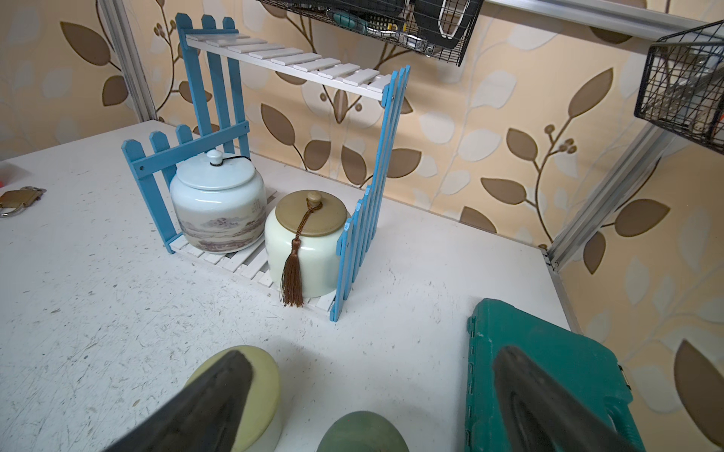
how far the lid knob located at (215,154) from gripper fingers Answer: About 14.3in from the lid knob located at (215,154).
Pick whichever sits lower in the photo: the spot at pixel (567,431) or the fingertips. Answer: In the photo, the spot at pixel (567,431) appears lower than the fingertips.
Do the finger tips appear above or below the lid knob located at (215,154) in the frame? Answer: The finger tips appear below the lid knob located at (215,154) in the frame.
